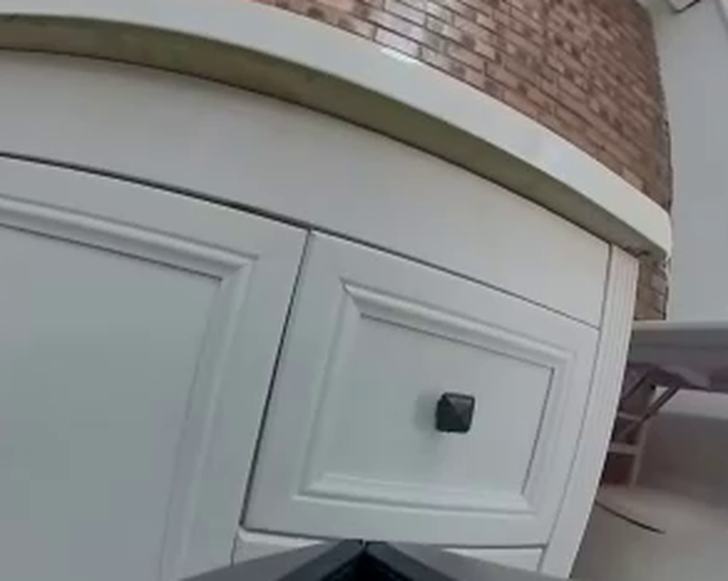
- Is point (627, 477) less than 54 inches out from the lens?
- yes
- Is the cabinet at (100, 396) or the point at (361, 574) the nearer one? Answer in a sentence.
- Pretty sure it's the point.
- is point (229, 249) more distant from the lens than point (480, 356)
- no
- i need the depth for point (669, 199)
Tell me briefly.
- Close to 45.6 inches.
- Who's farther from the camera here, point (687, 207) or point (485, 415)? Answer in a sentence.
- The more distant is point (687, 207).
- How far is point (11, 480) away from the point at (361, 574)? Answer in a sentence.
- I get 10.9 inches.
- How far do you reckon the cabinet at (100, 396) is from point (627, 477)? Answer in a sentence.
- The distance is about 46.7 inches.
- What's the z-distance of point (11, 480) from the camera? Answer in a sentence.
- I'd estimate 7.2 inches.
